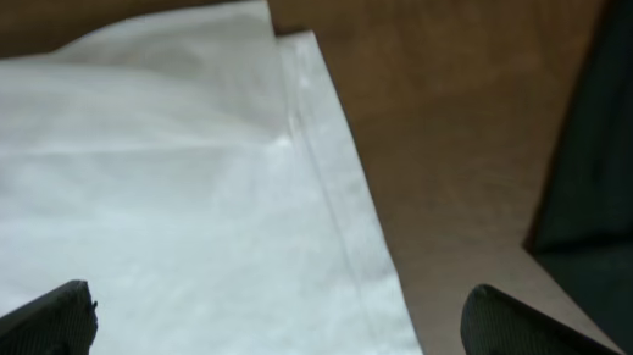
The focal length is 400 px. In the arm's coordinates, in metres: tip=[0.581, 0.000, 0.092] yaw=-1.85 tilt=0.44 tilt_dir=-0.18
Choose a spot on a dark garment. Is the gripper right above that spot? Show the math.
Dark garment: pixel (600, 247)
Spot straight below the gripper: (287, 234)
Gap right in the picture ≈ 0.141 m
Gap up in the picture ≈ -0.003 m
Picture right, in the arm's axes = (cos(yaw), sin(yaw)) = (cos(-1.85), sin(-1.85)) = (-0.276, -0.961)
Picture up, in the arm's axes = (-sin(yaw), cos(yaw)) = (0.961, -0.276)
Move = gap right × picture right + gap up × picture up = 0.141 × (-0.276, -0.961) + (-0.003) × (0.961, -0.276) = (-0.042, -0.135) m
Goal = tip + move = (0.581, 0.000) + (-0.042, -0.135) = (0.539, -0.135) m
Distance to move = √((-0.042)² + (-0.135)²) = 0.141 m
Lined up (within 0.02 m)? 0.141 ≥ 0.02, so no
